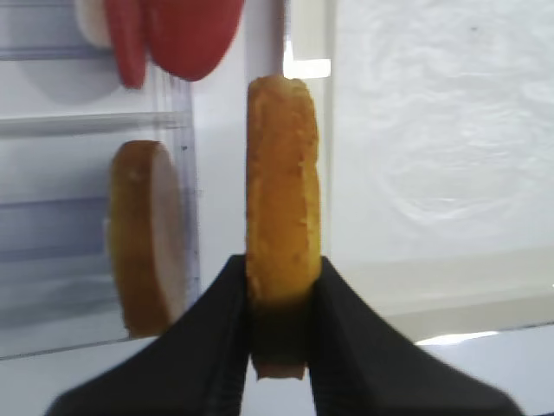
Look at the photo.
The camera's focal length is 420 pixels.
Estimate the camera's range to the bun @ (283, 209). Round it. 10 centimetres
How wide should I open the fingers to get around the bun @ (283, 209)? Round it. 2 centimetres
